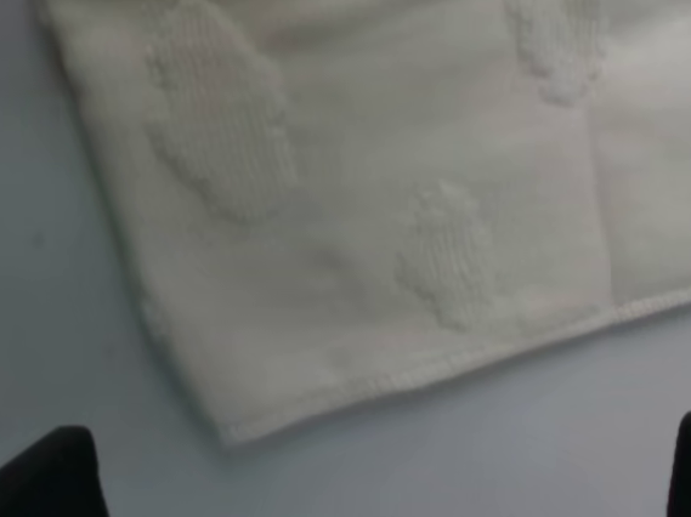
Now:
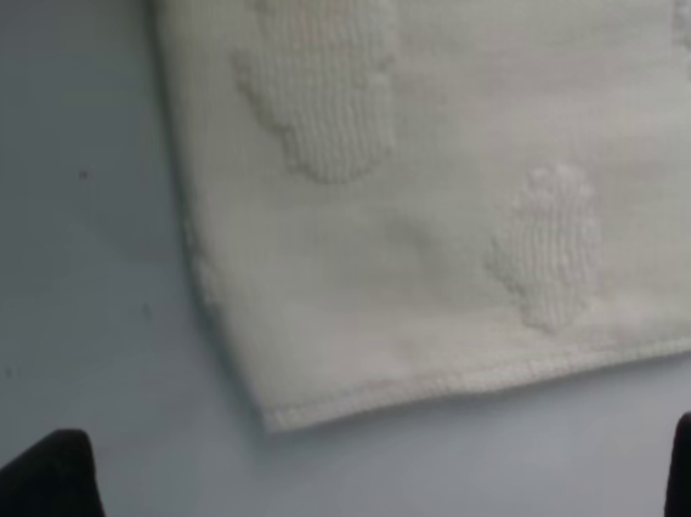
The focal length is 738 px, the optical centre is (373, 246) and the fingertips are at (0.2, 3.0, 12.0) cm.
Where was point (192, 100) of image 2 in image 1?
[120, 169]
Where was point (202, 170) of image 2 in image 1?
[136, 226]
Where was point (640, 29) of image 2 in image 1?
[491, 65]
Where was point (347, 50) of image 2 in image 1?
[244, 111]
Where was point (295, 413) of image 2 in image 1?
[247, 426]
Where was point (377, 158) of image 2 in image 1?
[285, 197]
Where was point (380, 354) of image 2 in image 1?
[315, 367]
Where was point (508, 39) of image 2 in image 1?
[379, 86]
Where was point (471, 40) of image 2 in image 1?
[348, 90]
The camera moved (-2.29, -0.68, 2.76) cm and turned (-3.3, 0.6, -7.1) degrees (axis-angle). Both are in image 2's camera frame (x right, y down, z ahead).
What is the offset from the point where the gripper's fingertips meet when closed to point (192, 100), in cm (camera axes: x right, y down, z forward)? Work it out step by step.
In image 1: (120, 169)
Lens distortion: small
Without the rotation = (120, 169) rotated by (3.3, -0.6, 7.1) degrees = (123, 94)
Parallax in x = 123 - 192 = -69 px
Pixels from centre = 123 - 373 = -250 px
Depth = (focal length × move right - pixels from centre × move ahead) / parallax = (738 × (-2.29) - (-250) × 2.76) / (-69) = (-1690.02 - (-690)) / (-69) = -1000.02 / (-69) = 14.5 cm
Right of the camera = (x - centre x) × depth / focal length = (192 - 373) × 14.5 / 738 = -3.6 cm
Down from the camera = (y - centre y) × depth / focal length = (100 - 246) × 14.5 / 738 = -2.9 cm
Offset = (right, down, depth) - fingertips = (-3.6, -2.9, 14.5) - (0.2, 3.0, 12.0) = (-3.8, -5.9, 2.5) cm
Between the fingers? no
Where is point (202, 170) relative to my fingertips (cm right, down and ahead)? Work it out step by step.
In image 1: (136, 226)
Lens distortion: small
Without the rotation = (136, 226) rotated by (3.3, -0.6, 7.1) degrees = (133, 153)
Parallax in x = 133 - 202 = -69 px
Pixels from centre = 133 - 373 = -240 px
Depth = (focal length × move right - pixels from centre × move ahead) / parallax = (738 × (-2.29) - (-240) × 2.76) / (-69) = (-1690.02 - (-662.4)) / (-69) = -1027.62 / (-69) = 14.9 cm
Right of the camera = (x - centre x) × depth / focal length = (202 - 373) × 14.9 / 738 = -3.5 cm
Down from the camera = (y - centre y) × depth / focal length = (170 - 246) × 14.9 / 738 = -1.5 cm
Offset = (right, down, depth) - fingertips = (-3.5, -1.5, 14.9) - (0.2, 3.0, 12.0) = (-3.7, -4.5, 2.9) cm
Between the fingers? no
